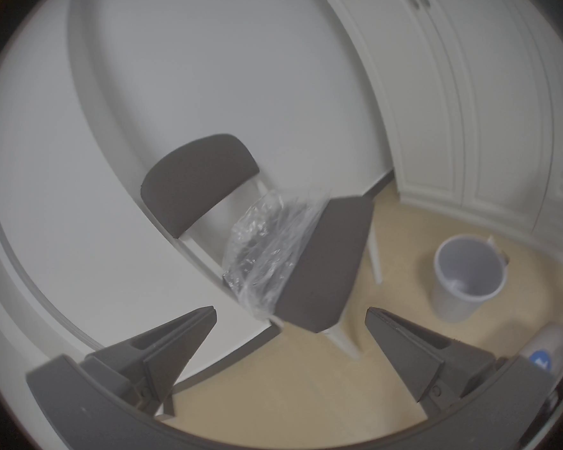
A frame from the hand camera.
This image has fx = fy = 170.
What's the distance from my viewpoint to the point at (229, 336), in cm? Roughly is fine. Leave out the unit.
59
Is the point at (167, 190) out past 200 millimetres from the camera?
yep
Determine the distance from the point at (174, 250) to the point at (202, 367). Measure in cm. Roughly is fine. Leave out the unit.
64
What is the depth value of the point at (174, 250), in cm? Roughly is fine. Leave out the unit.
41
